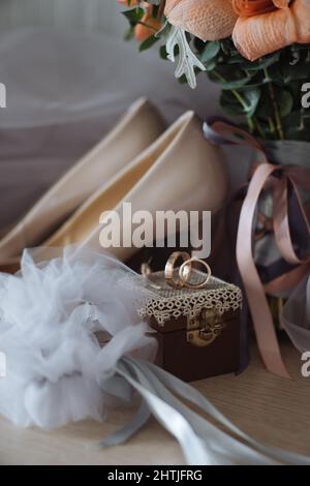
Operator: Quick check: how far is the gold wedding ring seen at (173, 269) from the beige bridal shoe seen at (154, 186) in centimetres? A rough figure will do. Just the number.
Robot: 9
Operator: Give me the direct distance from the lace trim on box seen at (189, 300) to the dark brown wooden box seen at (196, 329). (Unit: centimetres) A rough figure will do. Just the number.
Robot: 2
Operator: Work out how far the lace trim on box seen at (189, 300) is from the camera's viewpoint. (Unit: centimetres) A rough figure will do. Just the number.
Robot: 67
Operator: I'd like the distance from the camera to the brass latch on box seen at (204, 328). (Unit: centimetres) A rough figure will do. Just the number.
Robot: 67
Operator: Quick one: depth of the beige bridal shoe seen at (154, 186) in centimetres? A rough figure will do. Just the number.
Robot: 75
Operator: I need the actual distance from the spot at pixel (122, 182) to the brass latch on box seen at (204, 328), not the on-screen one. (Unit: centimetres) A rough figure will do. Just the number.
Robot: 19
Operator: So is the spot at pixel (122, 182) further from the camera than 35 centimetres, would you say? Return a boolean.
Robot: True
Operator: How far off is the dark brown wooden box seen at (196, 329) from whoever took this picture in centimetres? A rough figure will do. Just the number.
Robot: 67
